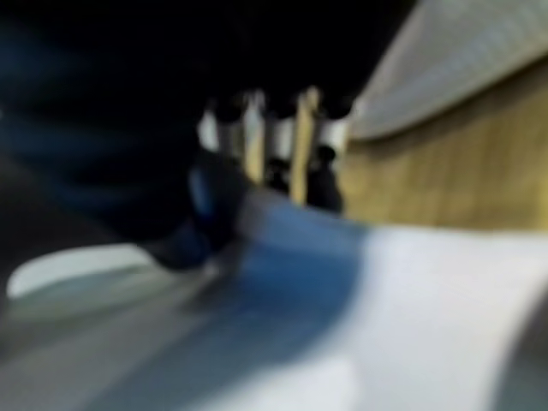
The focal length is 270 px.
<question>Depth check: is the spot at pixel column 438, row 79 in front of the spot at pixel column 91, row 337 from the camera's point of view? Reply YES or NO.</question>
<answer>NO</answer>
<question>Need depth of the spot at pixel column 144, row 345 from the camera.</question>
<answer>9.2 centimeters</answer>
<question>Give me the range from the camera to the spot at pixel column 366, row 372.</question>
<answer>6.9 centimeters</answer>
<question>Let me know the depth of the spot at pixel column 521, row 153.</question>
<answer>13.1 centimeters</answer>
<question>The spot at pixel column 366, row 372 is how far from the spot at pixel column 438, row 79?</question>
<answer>16.8 centimeters</answer>
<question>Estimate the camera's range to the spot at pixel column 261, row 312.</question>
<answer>8.8 centimeters</answer>
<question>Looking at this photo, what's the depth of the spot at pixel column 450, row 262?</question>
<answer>8.1 centimeters</answer>
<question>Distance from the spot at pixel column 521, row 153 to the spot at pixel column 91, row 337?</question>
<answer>20.6 centimeters</answer>
